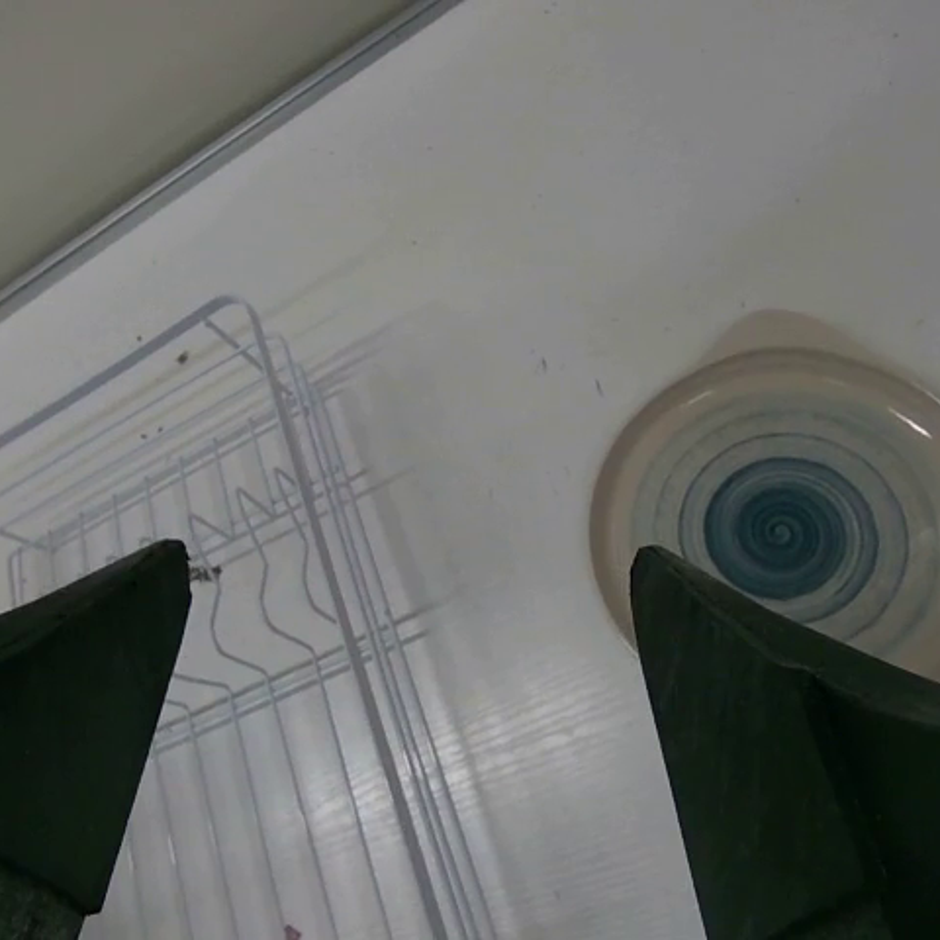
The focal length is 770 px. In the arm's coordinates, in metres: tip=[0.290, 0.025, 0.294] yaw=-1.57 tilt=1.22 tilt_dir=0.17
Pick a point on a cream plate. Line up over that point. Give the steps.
Cream plate: at (801, 514)
Spot straight below the gripper: (656, 659)
Offset right in the picture ≈ 0.077 m
Offset up in the picture ≈ 0.068 m
Picture right, in the arm's axes = (cos(yaw), sin(yaw)) = (cos(-1.57), sin(-1.57)) = (0.001, -1.000)
Picture up, in the arm's axes = (-sin(yaw), cos(yaw)) = (1.000, 0.001)
Move = offset right × picture right + offset up × picture up = 0.077 × (0.001, -1.000) + 0.068 × (1.000, 0.001) = (0.068, -0.077) m
New position = tip + move = (0.290, 0.025) + (0.068, -0.077) = (0.358, -0.052) m
Distance to move = √(0.068² + (-0.077)²) = 0.103 m
Already lined up (within 0.02 m)? 0.103 ≥ 0.02, so no
